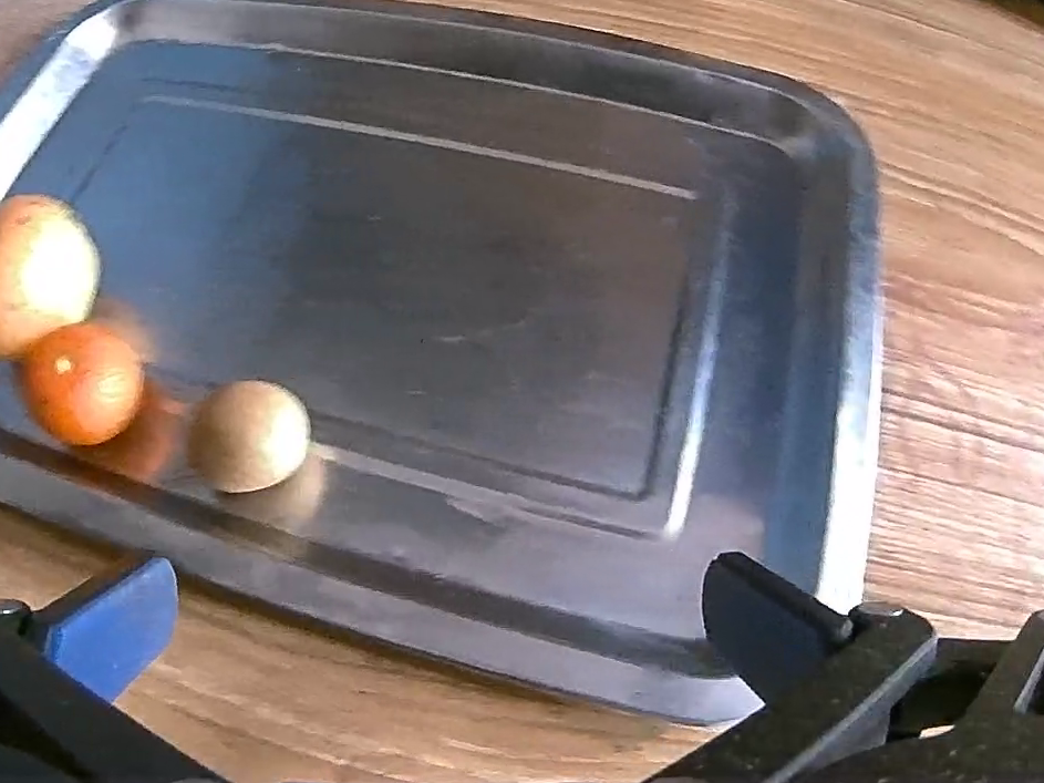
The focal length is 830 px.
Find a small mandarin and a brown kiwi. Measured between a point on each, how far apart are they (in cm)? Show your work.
Small mandarin: at (84, 381), depth ≈ 19.8 cm
Brown kiwi: at (250, 436), depth ≈ 19.2 cm
Offset across the image ≈ 4.8 cm
Depth offset = 19.8 − 19.2 = 0.6 cm
Distance = √(offset across the image² + depth offset²) = √(4.8² + 0.6²) = 4.8 cm
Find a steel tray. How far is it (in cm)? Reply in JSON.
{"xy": [796, 309], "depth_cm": 22.1}
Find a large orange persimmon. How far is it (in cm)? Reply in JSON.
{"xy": [21, 276], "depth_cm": 20.2}
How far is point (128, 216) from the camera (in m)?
0.256
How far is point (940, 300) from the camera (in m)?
0.219
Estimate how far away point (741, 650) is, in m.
0.108
